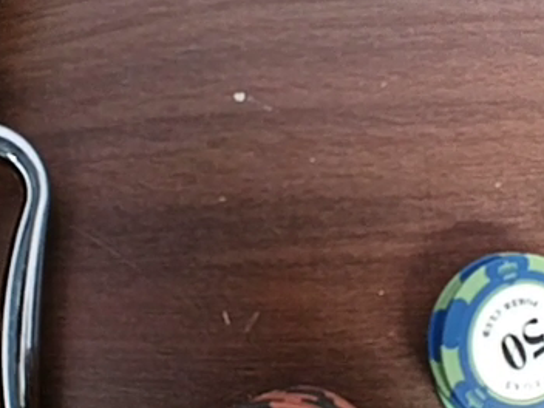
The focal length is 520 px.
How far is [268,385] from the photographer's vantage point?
0.12 metres

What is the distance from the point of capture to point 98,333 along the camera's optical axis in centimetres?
12.2

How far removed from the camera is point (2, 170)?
134mm

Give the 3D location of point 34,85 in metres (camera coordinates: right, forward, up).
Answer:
(-0.069, 0.139, 0.035)

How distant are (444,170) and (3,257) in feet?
0.39

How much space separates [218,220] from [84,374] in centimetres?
5.2

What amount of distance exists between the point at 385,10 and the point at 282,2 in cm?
2.9

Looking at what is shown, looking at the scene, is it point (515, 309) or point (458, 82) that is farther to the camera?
point (458, 82)

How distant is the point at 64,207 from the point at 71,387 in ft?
0.15

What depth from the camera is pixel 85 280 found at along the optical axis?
0.411ft

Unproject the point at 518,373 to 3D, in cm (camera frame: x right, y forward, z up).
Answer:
(5.4, 10.1, -3.6)

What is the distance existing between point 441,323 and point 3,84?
137 millimetres

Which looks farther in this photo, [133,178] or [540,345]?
[133,178]

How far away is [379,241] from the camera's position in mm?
123

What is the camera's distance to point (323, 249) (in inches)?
4.85

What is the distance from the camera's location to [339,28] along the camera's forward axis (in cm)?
13.6

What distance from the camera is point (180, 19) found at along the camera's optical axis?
140 millimetres

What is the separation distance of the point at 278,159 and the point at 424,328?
54 millimetres

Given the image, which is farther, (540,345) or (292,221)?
(292,221)

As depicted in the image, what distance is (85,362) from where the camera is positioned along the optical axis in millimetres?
121

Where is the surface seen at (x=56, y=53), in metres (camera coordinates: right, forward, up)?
(-0.063, 0.141, 0.045)
